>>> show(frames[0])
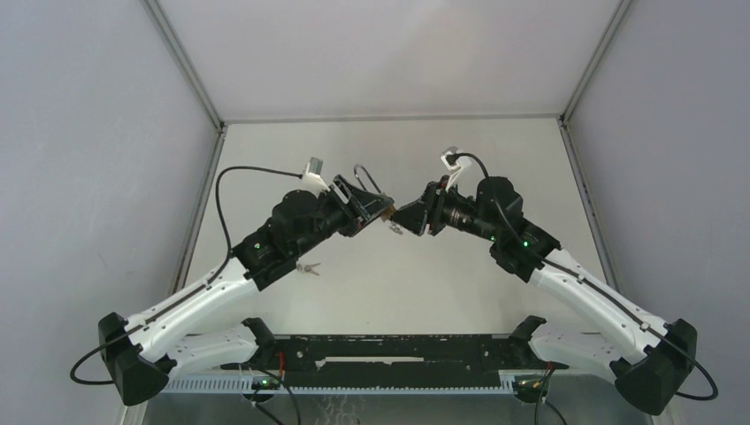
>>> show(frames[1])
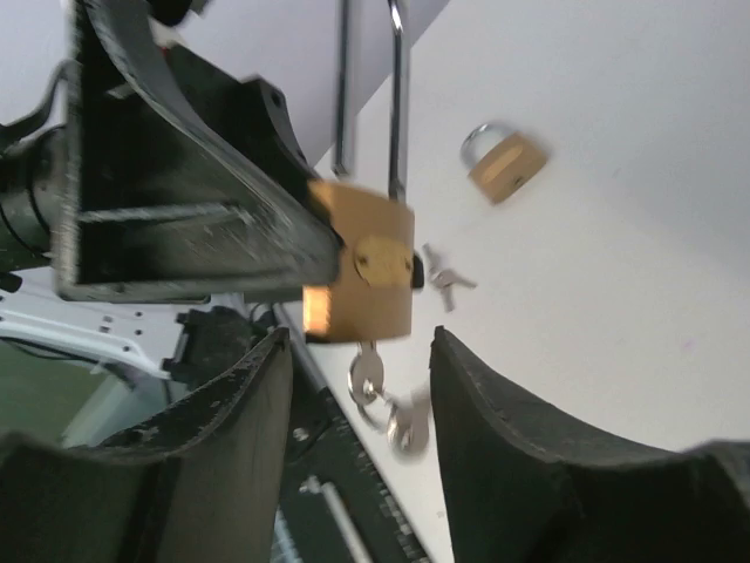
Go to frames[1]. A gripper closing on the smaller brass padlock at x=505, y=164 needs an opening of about 6.9 centimetres.
